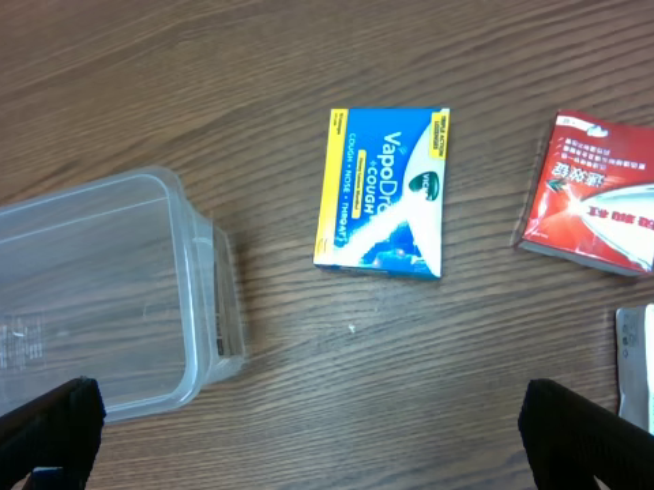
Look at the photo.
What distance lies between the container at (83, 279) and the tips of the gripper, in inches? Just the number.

13

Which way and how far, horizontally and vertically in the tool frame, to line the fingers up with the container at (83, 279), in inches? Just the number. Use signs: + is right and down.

[-7, 4]

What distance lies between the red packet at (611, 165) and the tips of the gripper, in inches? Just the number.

10

